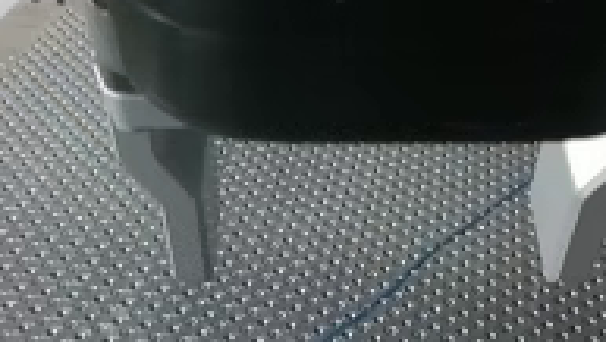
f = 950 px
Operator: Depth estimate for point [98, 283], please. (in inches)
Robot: About 27.4 in.
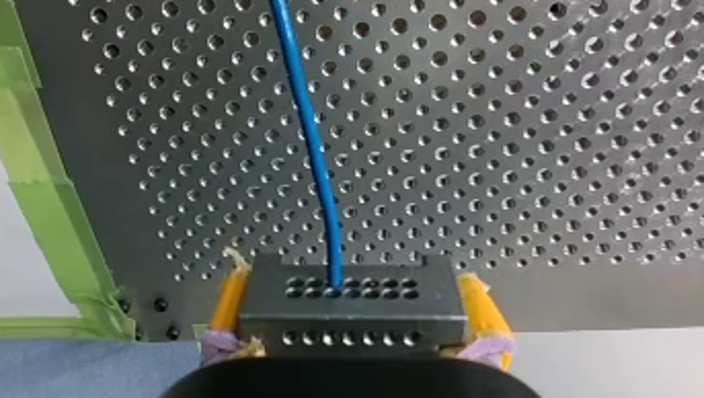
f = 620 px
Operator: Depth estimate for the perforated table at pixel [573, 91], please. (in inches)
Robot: About 13.3 in.
